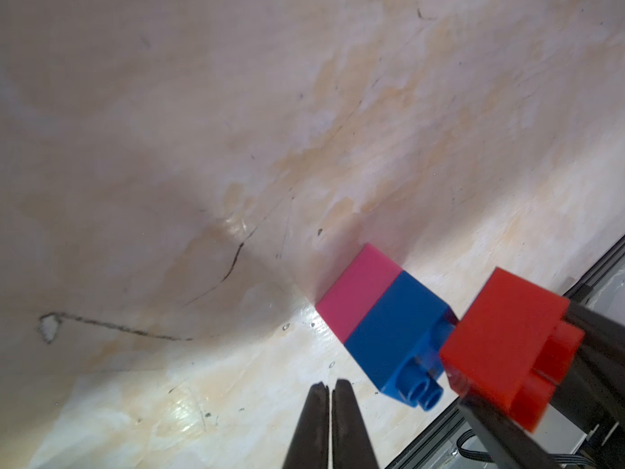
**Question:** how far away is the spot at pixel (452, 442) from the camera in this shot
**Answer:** It's 29.6 centimeters away.

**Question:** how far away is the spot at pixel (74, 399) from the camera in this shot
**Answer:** It's 8.2 centimeters away.

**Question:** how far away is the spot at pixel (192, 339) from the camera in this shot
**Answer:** It's 9.4 centimeters away.

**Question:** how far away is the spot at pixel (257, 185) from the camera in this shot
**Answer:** It's 8.3 centimeters away.

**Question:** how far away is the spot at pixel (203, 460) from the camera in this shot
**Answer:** It's 12.0 centimeters away.

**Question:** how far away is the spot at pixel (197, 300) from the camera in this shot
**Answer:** It's 8.9 centimeters away.

